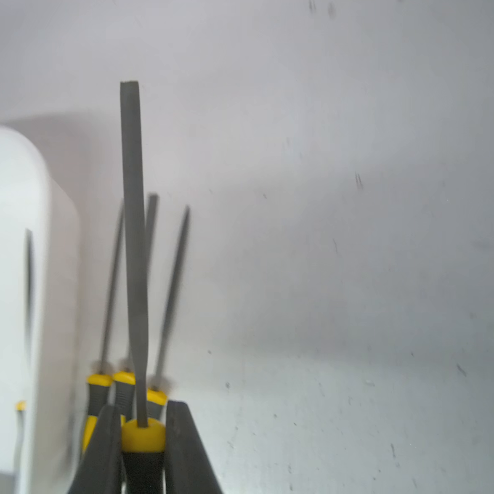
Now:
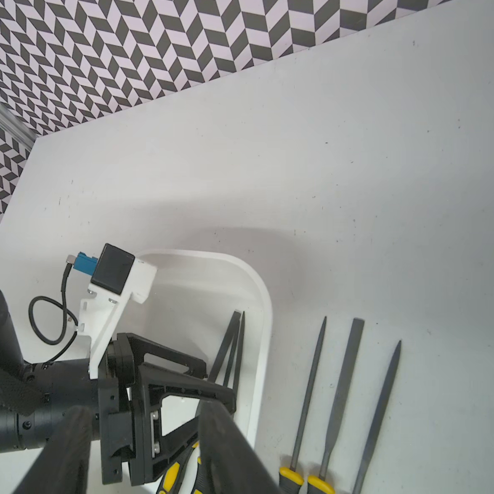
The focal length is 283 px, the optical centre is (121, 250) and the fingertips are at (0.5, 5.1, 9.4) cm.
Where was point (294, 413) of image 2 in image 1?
[100, 315]
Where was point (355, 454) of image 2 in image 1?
[156, 333]
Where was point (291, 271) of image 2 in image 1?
[86, 155]
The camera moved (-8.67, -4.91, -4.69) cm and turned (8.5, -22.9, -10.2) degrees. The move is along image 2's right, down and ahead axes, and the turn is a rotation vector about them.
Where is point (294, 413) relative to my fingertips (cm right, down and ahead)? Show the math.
Match in image 1: (100, 315)
Lens distortion: small
With the camera's turn undone = (100, 315) rotated by (-8.5, 22.9, 10.2) degrees = (201, 371)
Shift in x = 201 - 294 = -93 px
Pixels from centre = 201 - 121 = 80 px
Depth = (focal length * move right - pixels from centre * move ahead) / shift = (283 * (-8.67) - 80 * (-4.69)) / (-93) = (-2453.61 - (-375.2)) / (-93) = -2078.41 / (-93) = 22.3 cm
Right of the camera ≈ 13.6 cm
Down from the camera ≈ 12.0 cm
Offset = (right, down, depth) - fingertips = (13.6, 12.0, 22.3) - (0.5, 5.1, 9.4) = (13.1, 6.9, 12.9) cm
Between the fingers? no
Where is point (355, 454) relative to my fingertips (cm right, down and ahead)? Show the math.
Match in image 1: (156, 333)
Lens distortion: small
With the camera's turn undone = (156, 333) rotated by (-8.5, 22.9, 10.2) degrees = (266, 414)
Shift in x = 266 - 355 = -89 px
Pixels from centre = 266 - 121 = 145 px
Depth = (focal length * move right - pixels from centre * move ahead) / shift = (283 * (-8.67) - 145 * (-4.69)) / (-89) = (-2453.61 - (-680.05)) / (-89) = -1773.56 / (-89) = 19.9 cm
Right of the camera ≈ 16.5 cm
Down from the camera ≈ 13.5 cm
Offset = (right, down, depth) - fingertips = (16.5, 13.5, 19.9) - (0.5, 5.1, 9.4) = (16.0, 8.4, 10.5) cm
Between the fingers? no
